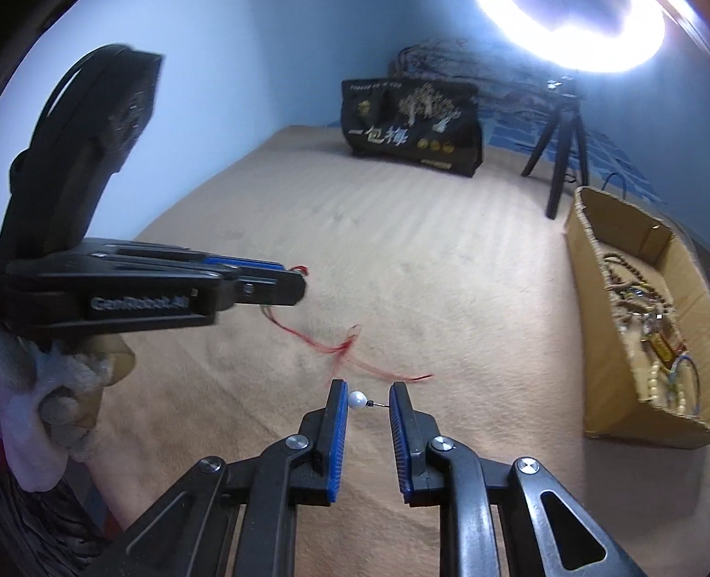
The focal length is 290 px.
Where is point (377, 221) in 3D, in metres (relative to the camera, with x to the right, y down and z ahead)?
(0.024, -0.074, 0.308)

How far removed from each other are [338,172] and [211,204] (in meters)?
0.210

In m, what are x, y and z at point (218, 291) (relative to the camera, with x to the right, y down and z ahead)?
(-0.047, 0.000, 0.091)

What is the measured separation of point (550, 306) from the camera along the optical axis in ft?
0.658

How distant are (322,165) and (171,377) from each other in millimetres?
391

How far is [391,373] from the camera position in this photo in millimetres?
182

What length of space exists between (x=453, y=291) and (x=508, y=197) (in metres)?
0.210

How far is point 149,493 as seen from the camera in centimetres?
12.8

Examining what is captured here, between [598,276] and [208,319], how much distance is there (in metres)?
0.234

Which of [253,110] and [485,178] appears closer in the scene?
[485,178]

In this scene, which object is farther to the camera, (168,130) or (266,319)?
(168,130)

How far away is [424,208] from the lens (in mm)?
319

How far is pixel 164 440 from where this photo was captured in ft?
0.525

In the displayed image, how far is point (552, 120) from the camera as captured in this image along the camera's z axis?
0.914ft

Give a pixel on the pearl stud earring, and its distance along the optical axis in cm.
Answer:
(357, 400), 11.7 cm

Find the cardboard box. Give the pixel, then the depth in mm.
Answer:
(588,316), 167 mm

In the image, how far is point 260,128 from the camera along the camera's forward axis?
57.4 centimetres

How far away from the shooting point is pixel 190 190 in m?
0.482

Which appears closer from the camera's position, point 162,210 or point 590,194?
point 590,194
